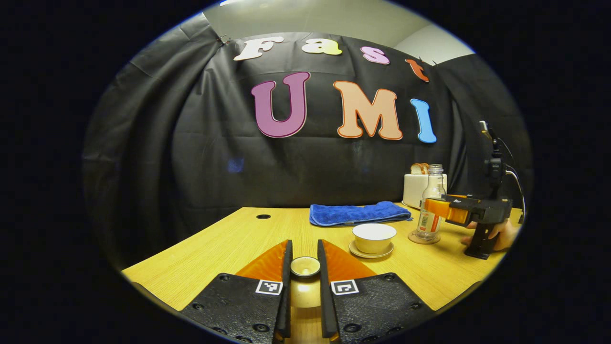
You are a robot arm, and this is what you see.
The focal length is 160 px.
In the real scene, the point at (224, 102) and the point at (266, 173) are separated by 46.2 cm, point to point.
The point at (224, 102) is at a depth of 59.0 cm.
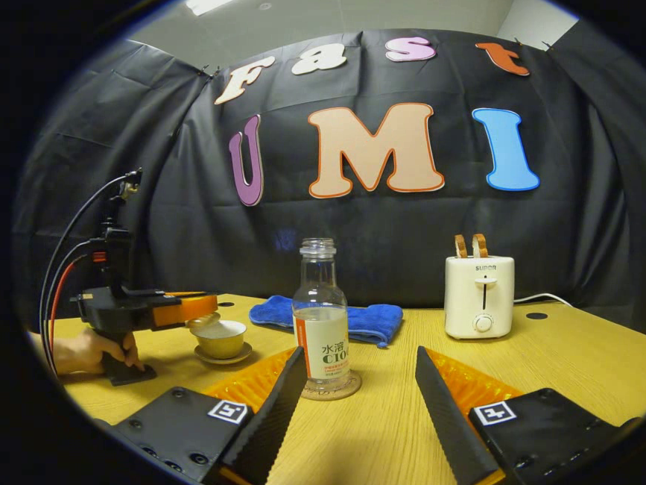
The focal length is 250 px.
In the real scene, the point at (373, 358) and the point at (549, 286) are separated by 55.0 cm, point to point.
The point at (549, 286) is at a depth of 42.5 cm.
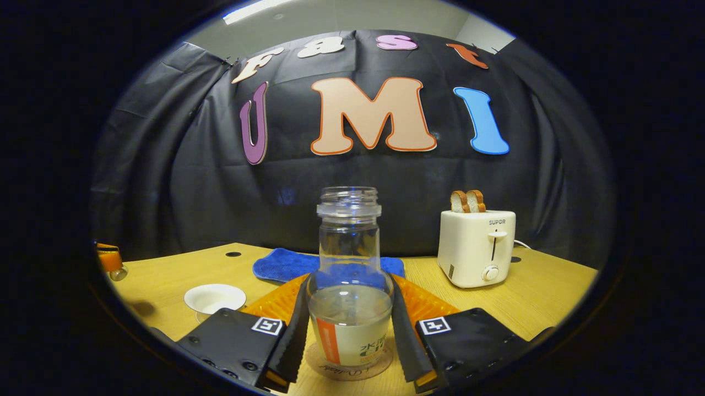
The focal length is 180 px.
In the real scene, the point at (271, 281) and the point at (384, 296) are separated by 33.5 cm, point to point.
The point at (212, 229) is at a depth of 57.5 cm.
